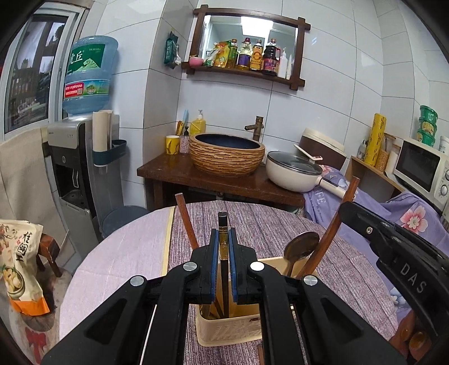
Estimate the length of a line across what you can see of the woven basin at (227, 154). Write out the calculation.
Physical span ≈ 34.5 cm
Edge pixels: (189, 151), (262, 159)
Span in the image = √((262 − 189)² + (159 − 151)²) = 73 px
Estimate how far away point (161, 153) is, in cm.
97.4
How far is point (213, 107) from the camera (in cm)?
101.8
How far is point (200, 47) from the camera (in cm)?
83.8
